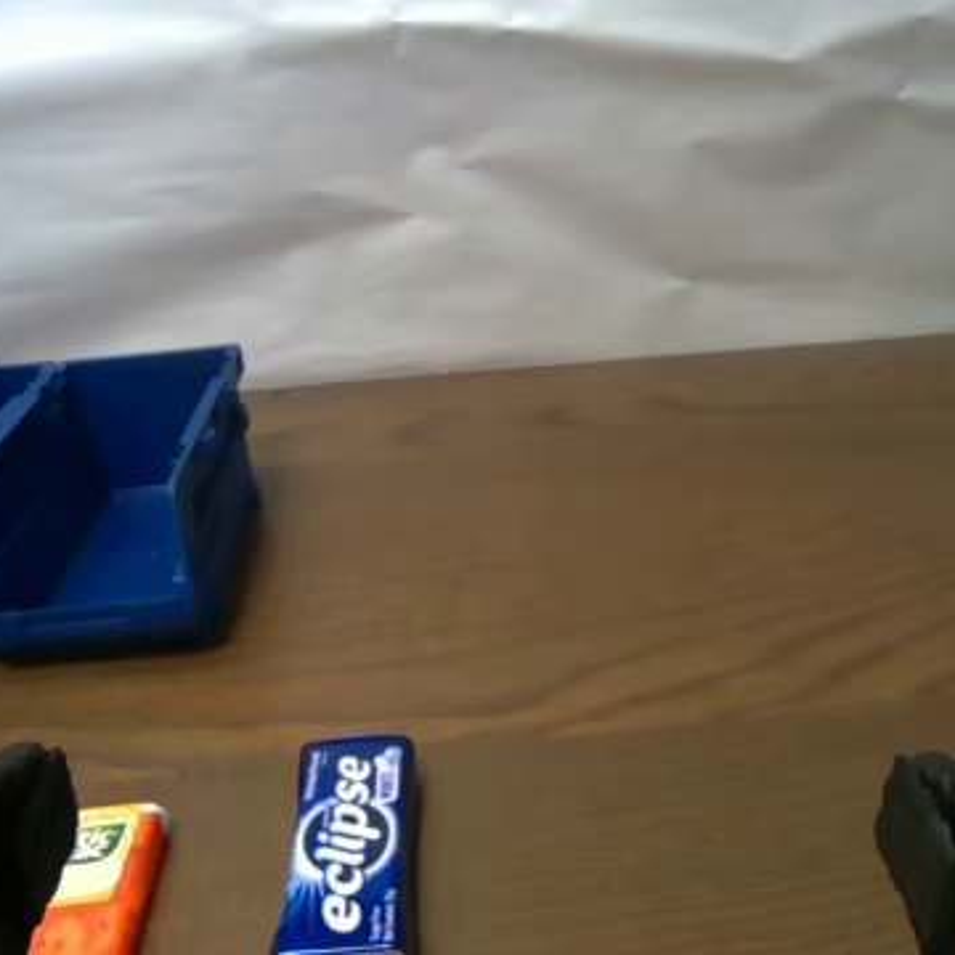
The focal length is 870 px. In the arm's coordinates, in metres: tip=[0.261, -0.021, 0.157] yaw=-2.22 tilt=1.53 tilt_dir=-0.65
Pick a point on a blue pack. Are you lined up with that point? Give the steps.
Blue pack: at (351, 847)
Spot straight below the gripper: below the picture
Offset right in the picture ≈ -0.049 m
Offset up in the picture ≈ 0.093 m
Picture right, in the arm's axes = (cos(yaw), sin(yaw)) = (cos(-2.22), sin(-2.22)) = (-0.605, -0.797)
Picture up, in the arm's axes = (-sin(yaw), cos(yaw)) = (0.797, -0.605)
Move = offset right × picture right + offset up × picture up = -0.049 × (-0.605, -0.797) + 0.093 × (0.797, -0.605) = (0.104, -0.017) m
New position = tip + move = (0.261, -0.021) + (0.104, -0.017) = (0.365, -0.038) m
Distance to move = √(0.104² + (-0.017)²) = 0.105 m
Lined up (within 0.02 m)? 0.105 ≥ 0.02, so no
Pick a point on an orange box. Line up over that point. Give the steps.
Orange box: at (99, 871)
Spot straight below the gripper: below the picture
Offset right in the picture ≈ -0.128 m
Offset up in the picture ≈ 0.094 m
Picture right, in the arm's axes = (cos(yaw), sin(yaw)) = (cos(-2.22), sin(-2.22)) = (-0.605, -0.797)
Picture up, in the arm's axes = (-sin(yaw), cos(yaw)) = (0.797, -0.605)
Move = offset right × picture right + offset up × picture up = -0.128 × (-0.605, -0.797) + 0.094 × (0.797, -0.605) = (0.152, 0.045) m
New position = tip + move = (0.261, -0.021) + (0.152, 0.045) = (0.413, 0.024) m
Distance to move = √(0.152² + 0.045²) = 0.159 m
Lined up already (within 0.02 m)? 0.159 ≥ 0.02, so no
